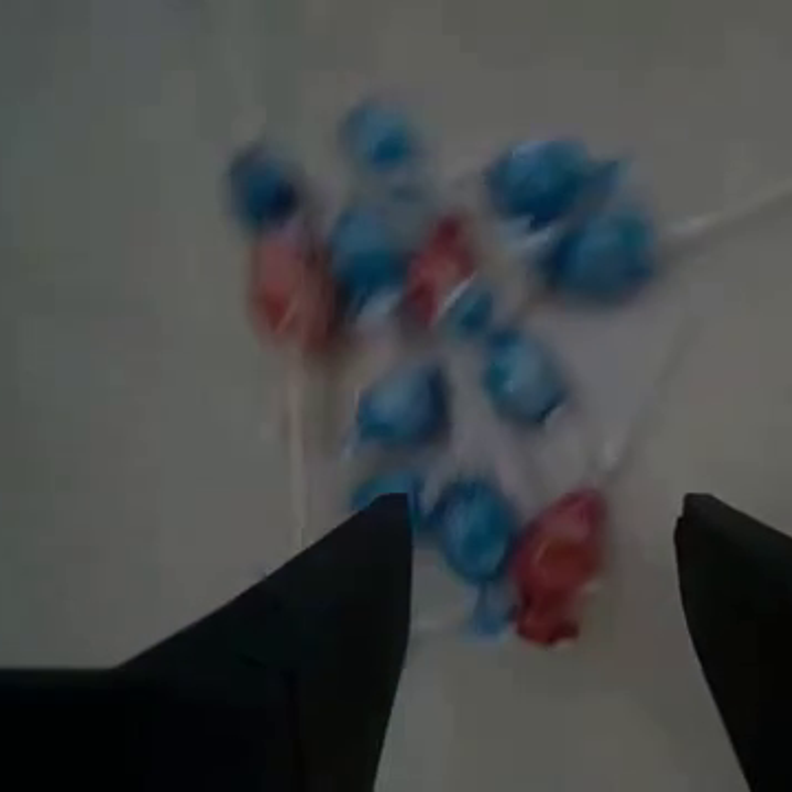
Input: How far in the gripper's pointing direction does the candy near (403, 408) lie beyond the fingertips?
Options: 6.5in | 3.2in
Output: 3.2in
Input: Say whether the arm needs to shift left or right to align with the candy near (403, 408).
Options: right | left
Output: left
